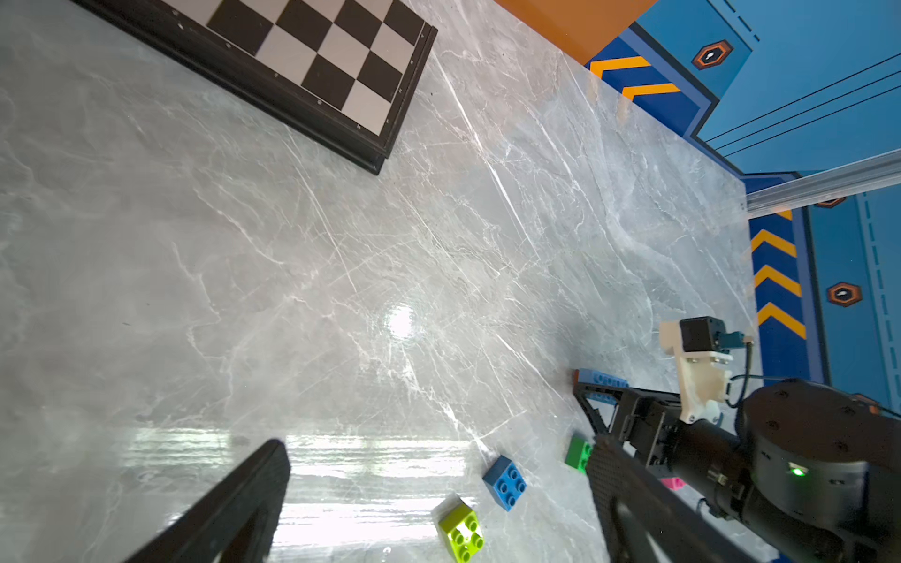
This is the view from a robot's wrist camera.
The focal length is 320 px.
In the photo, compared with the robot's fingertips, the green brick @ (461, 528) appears lower.
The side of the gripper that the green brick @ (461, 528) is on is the right.
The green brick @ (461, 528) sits 11.5 inches from the camera.
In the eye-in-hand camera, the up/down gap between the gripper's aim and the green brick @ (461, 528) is 9.4 inches down.
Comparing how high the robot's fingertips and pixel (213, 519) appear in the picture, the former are higher.
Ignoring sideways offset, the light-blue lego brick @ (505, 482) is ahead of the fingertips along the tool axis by 5.2 inches.
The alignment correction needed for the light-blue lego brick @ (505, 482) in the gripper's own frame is 2.5 inches right and 8.9 inches down.
